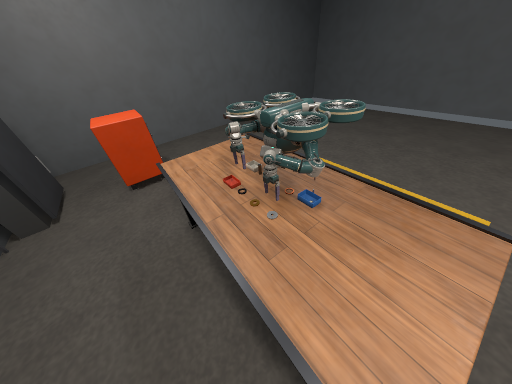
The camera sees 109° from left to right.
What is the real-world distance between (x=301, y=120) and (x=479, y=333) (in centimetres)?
100.8

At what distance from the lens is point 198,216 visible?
1.178 meters

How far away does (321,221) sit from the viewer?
1072mm

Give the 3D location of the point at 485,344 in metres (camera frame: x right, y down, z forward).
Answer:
(1.543, 1.025, 1.233)

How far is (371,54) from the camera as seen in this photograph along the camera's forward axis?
5.379m

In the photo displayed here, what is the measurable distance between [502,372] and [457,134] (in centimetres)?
426.9

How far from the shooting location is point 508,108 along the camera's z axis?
12.837 ft

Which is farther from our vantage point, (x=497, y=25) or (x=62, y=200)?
(x=497, y=25)

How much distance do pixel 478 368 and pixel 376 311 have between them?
4.039 ft

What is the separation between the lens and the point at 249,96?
18.951ft

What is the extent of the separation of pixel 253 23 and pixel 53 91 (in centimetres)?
477.9

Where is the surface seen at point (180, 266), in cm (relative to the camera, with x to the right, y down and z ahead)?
(-78.9, 77.8, 191.5)

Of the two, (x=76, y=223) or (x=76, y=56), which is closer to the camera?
(x=76, y=223)

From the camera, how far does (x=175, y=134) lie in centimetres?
496.5

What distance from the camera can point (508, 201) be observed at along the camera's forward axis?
2.195 m

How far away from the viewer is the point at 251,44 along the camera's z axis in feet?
16.785

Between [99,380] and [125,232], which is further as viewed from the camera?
[125,232]

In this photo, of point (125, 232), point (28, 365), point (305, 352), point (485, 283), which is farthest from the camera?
point (125, 232)

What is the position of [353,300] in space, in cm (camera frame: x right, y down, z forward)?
(38.9, 43.3, 73.1)

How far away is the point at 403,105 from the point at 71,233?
7918 millimetres

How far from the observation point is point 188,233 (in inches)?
89.28

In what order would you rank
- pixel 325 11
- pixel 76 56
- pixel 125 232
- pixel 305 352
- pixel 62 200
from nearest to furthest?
pixel 305 352
pixel 125 232
pixel 62 200
pixel 76 56
pixel 325 11

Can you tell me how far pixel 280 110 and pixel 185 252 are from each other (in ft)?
5.842
